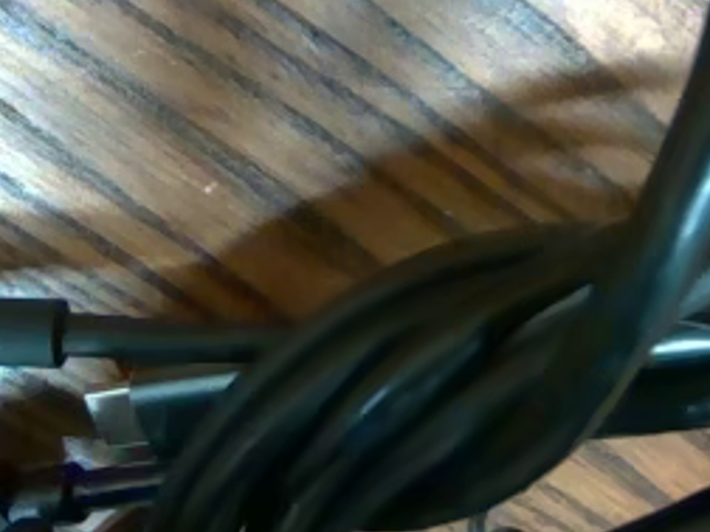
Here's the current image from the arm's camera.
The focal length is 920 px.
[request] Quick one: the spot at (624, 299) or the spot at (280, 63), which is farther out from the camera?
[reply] the spot at (280, 63)
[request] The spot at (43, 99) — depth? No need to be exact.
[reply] 4 inches
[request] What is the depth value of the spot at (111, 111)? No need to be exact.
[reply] 4 inches
